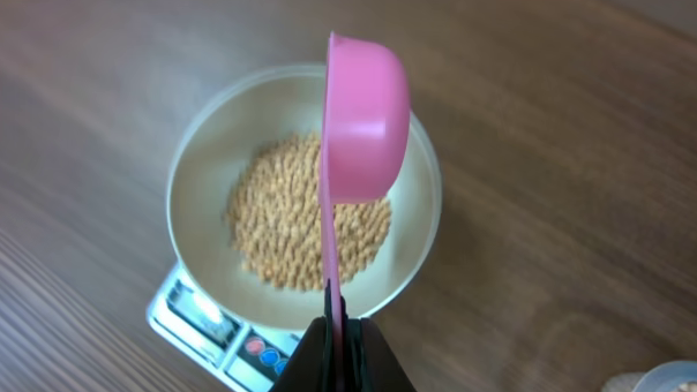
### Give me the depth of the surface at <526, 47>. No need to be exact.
36 centimeters

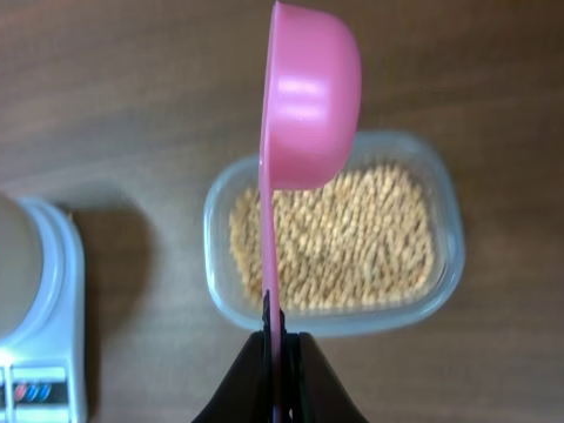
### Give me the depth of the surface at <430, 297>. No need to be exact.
21 centimeters

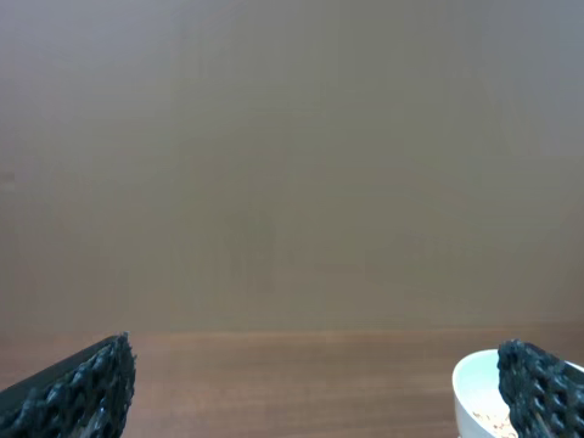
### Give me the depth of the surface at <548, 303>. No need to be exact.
68 centimeters

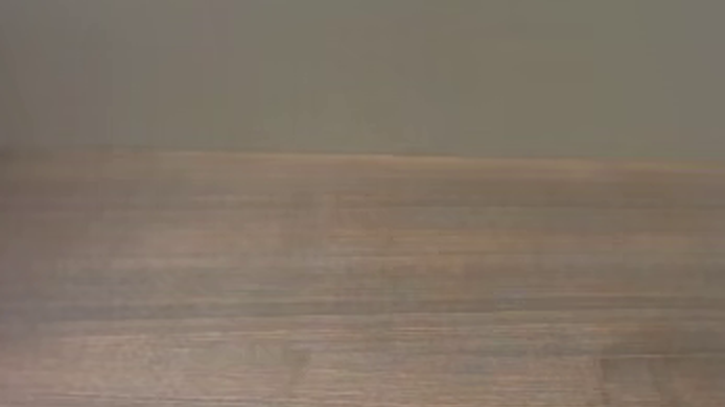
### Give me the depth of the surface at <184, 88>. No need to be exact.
63 centimeters

